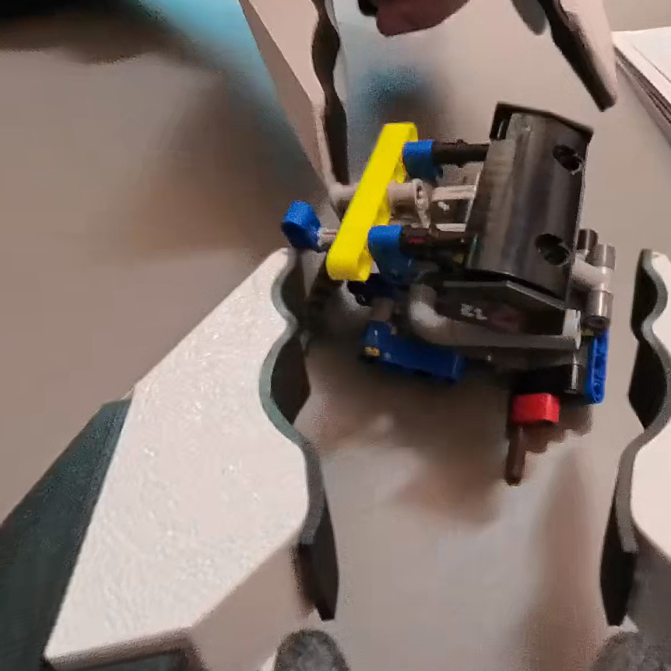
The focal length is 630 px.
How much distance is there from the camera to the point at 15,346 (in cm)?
22.3

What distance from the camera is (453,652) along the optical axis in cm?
15.5

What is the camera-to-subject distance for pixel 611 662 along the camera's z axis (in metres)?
0.06

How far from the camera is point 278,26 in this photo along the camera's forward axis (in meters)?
0.18

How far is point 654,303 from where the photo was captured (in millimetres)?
106

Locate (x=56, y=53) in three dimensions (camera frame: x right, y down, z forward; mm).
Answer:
(-121, -130, 314)

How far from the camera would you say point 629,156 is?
0.794 ft

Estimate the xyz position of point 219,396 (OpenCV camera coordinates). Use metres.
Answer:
(-0.015, 0.008, 0.095)

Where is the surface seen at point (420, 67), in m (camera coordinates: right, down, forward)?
(0.042, -0.127, 0.289)

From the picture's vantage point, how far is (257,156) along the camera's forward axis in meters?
0.26

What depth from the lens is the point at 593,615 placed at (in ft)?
0.50

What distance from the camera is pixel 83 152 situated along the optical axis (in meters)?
0.27
